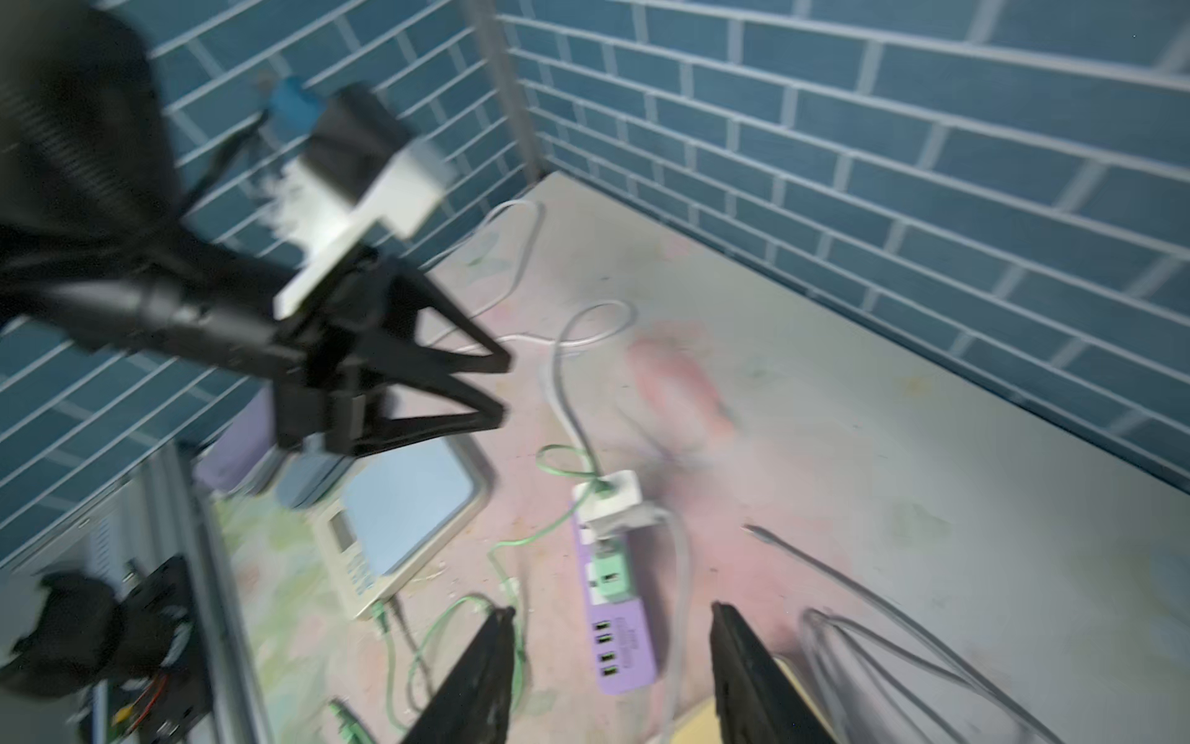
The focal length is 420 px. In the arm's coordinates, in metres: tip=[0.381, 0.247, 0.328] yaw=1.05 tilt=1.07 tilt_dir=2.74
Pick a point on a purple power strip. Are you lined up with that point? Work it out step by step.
Purple power strip: at (625, 662)
Going straight down, the gripper lands at: (676, 672)
Offset right in the picture ≈ -0.039 m
Offset up in the picture ≈ 0.005 m
Picture right, in the arm's axes = (cos(yaw), sin(yaw)) = (cos(1.05), sin(1.05)) = (0.498, 0.867)
Picture up, in the arm's axes = (-sin(yaw), cos(yaw)) = (-0.867, 0.498)
Move = offset right · picture right + offset up · picture up = -0.039 · (0.498, 0.867) + 0.005 · (-0.867, 0.498) = (-0.024, -0.031) m
Target = tip + move = (0.381, 0.247) + (-0.024, -0.031) = (0.357, 0.216) m
Length of the move = √((-0.024)² + (-0.031)²) = 0.039 m
Lined up (within 0.02 m)? 0.039 ≥ 0.02, so no
